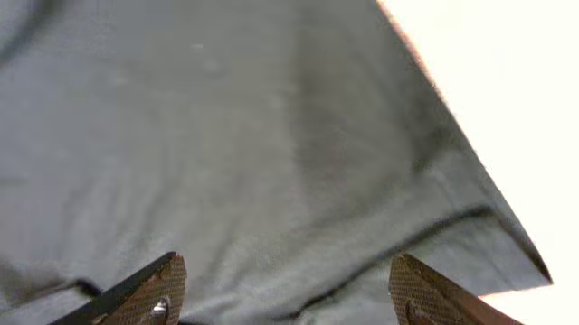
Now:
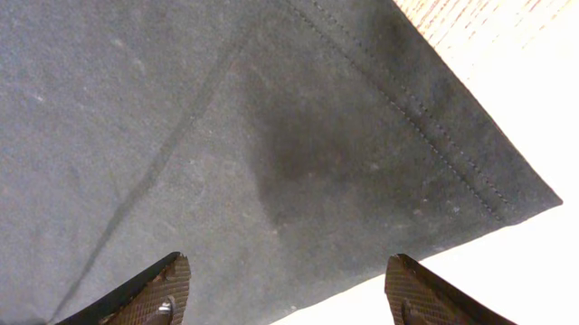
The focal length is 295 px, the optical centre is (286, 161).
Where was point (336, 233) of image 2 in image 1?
[344, 196]
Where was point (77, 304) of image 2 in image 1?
[98, 255]
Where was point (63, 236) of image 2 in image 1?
[98, 189]
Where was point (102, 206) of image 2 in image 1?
[141, 163]
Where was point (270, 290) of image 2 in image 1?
[281, 245]
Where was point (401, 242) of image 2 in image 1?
[396, 206]
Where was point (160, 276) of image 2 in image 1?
on the gripper
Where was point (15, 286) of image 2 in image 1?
[41, 235]
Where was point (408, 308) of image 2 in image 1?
on the gripper
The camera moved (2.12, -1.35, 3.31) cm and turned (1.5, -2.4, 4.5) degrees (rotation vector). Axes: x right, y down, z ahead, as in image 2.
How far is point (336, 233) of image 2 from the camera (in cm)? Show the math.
In image 1: (344, 196)
Lens distortion: small
Corrected for the turn = (344, 196) rotated by (-1.5, 2.4, -4.5) degrees = (360, 199)
Parallax in y = 199 - 233 = -34 px
Pixels from centre = 199 - 161 = 38 px
Depth = (focal length × move down - pixels from centre × move ahead) / parallax = (295 × (-1.35) - 38 × 3.31) / (-34) = (-398.25 - 125.78) / (-34) = -524.03 / (-34) = 15.4 cm
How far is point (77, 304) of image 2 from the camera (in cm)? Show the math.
In image 1: (98, 255)
Lens distortion: small
Corrected for the turn = (98, 255) rotated by (-1.5, 2.4, -4.5) degrees = (121, 275)
Parallax in x = 121 - 77 = 44 px
Pixels from centre = 121 - 286 = -165 px
Depth = (focal length × move right - pixels from centre × move ahead) / parallax = (295 × 2.12 - (-165) × 3.31) / 44 = (625.4 - (-546.15)) / 44 = 1171.55 / 44 = 26.6 cm
